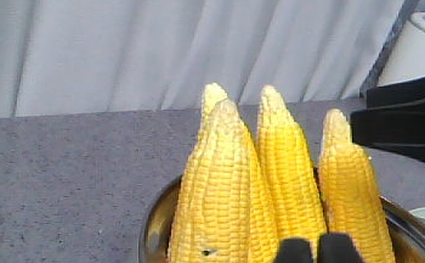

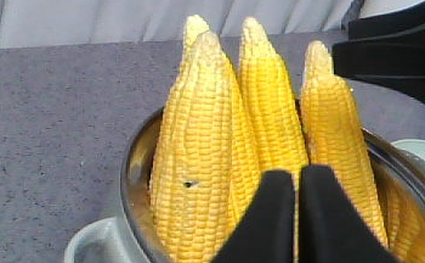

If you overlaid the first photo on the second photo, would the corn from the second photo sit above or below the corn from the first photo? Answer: above
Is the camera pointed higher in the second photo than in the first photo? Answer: no
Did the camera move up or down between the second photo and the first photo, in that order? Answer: up
